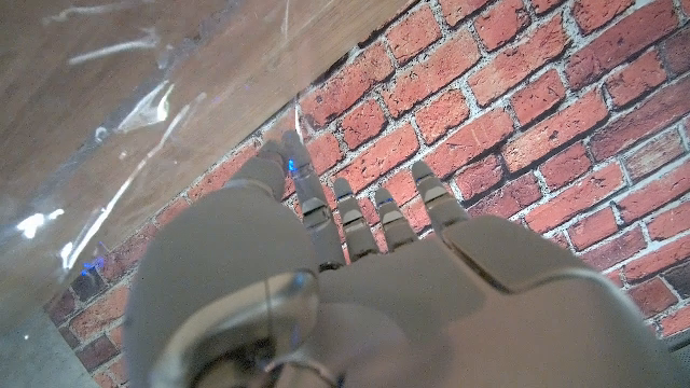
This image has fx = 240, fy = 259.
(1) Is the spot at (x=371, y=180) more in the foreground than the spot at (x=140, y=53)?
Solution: no
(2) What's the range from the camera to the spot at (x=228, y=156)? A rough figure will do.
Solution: roughly 19in
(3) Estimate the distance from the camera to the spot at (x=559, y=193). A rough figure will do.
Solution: roughly 18in
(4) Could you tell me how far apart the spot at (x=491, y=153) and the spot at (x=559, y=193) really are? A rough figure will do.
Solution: roughly 6in
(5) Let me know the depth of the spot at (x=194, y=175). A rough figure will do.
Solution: roughly 18in
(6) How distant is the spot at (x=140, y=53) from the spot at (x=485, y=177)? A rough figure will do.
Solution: roughly 20in
